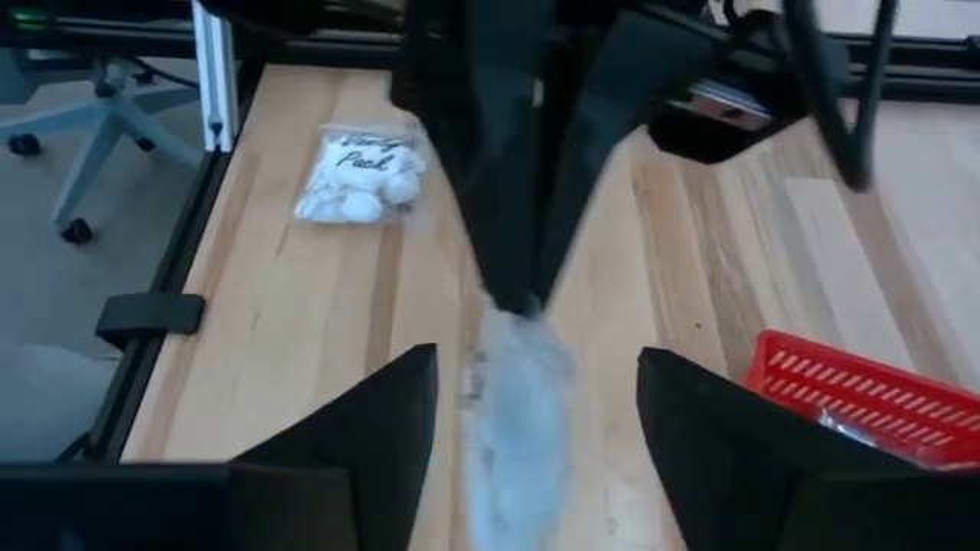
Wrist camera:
Approach-axis distance from fingertips to the red basket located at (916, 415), please. [centimetres] Round it. Digits only. 14
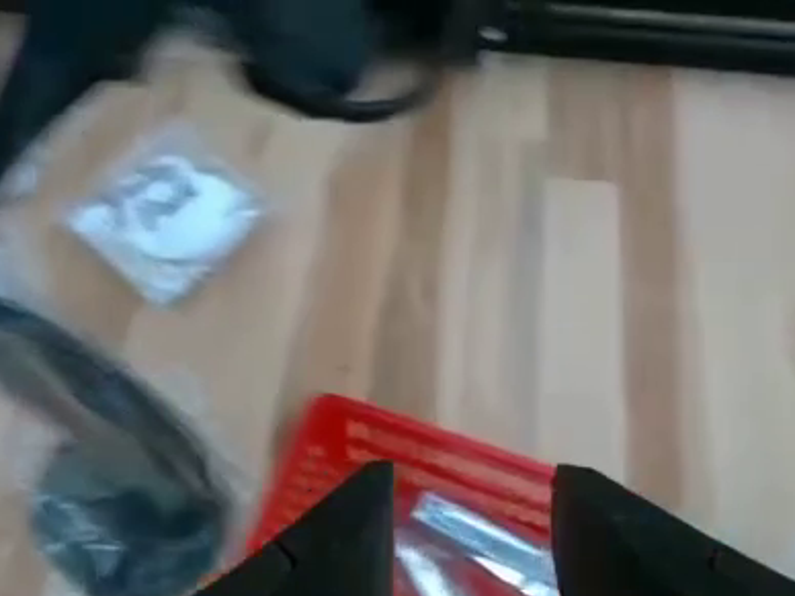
Approach-axis distance from fingertips to the red basket located at (353, 433), please. [centimetres] Round it. Digits only. 17
